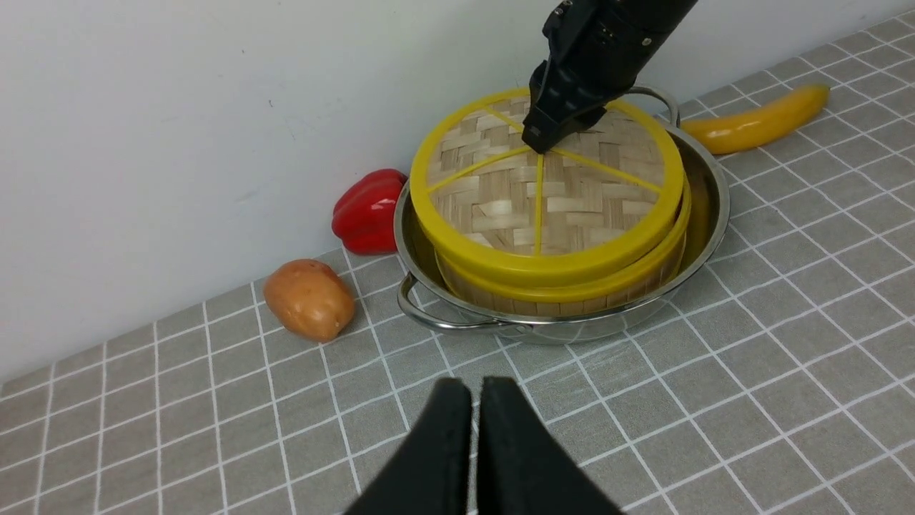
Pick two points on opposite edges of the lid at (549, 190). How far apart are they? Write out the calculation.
True span ≈ 21.3 cm
Edges: (411, 173), (678, 206)
Apparent span = √((678 − 411)² + (206 − 173)²) = 269 px
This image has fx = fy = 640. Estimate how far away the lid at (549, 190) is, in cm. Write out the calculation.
Depth = focal length × true span ÷ apparent span = 640 × 21.3 ÷ 269 = 50.7 cm
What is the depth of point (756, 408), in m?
0.463
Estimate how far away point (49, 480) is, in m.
0.506
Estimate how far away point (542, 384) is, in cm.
49.9
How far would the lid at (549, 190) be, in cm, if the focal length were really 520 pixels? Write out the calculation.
Depth = focal length × true span ÷ apparent span = 520 × 21.3 ÷ 269 = 41.2 cm
